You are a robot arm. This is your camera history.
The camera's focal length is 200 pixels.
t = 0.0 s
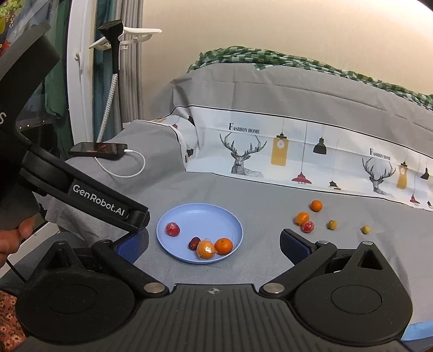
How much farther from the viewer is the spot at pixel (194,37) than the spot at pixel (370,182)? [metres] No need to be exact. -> 0.20 m
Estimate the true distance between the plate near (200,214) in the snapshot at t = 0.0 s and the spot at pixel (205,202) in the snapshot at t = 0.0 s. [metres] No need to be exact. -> 0.07 m
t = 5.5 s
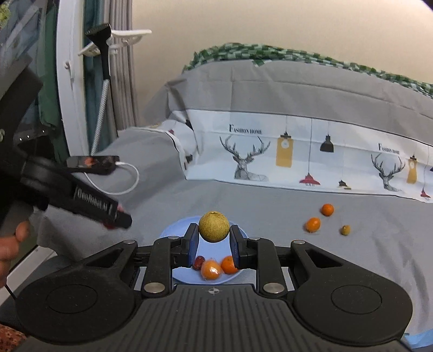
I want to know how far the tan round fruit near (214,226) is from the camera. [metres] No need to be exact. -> 0.13 m
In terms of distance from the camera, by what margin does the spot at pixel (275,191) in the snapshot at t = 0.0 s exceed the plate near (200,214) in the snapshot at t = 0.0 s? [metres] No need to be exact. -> 0.13 m
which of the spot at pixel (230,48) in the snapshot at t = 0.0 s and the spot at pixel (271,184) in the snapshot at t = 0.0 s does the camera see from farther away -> the spot at pixel (230,48) in the snapshot at t = 0.0 s
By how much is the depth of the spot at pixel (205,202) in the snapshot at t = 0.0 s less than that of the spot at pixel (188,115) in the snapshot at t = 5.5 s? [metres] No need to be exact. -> 0.17 m
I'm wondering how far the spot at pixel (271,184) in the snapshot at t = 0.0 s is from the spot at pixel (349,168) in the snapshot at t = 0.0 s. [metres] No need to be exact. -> 0.36 m
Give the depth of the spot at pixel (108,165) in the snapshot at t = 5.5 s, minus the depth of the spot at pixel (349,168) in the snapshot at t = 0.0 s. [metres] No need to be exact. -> -0.29 m
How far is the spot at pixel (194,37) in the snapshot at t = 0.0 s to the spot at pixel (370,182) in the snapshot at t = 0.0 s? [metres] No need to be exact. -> 1.11 m
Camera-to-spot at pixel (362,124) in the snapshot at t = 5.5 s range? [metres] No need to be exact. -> 0.61 m
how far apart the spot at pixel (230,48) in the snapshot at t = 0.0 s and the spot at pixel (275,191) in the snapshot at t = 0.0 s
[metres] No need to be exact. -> 0.71 m
